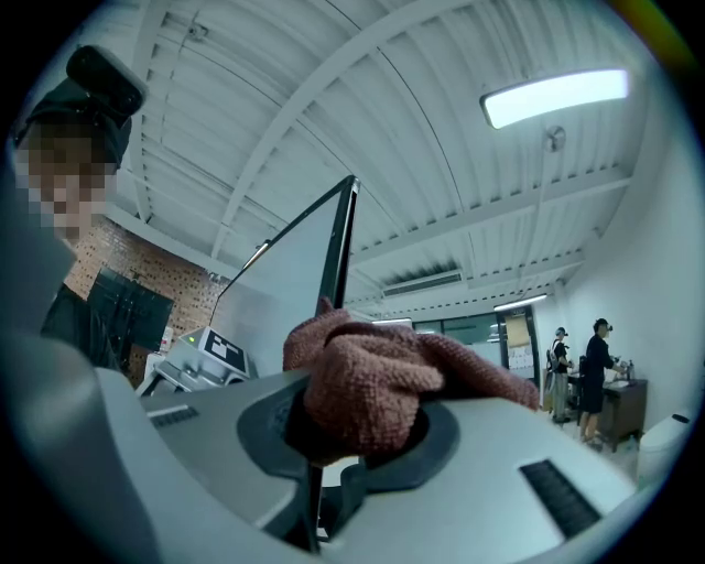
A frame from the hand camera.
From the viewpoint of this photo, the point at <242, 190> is 4.5 feet away.
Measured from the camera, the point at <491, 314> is 11.7 feet away.
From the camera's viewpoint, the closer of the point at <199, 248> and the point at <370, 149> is the point at <370, 149>.
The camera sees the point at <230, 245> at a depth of 8.1 feet.
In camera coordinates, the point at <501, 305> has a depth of 8.9 feet.
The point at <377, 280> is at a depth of 10.5 feet.
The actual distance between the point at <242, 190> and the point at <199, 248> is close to 6.4 feet.
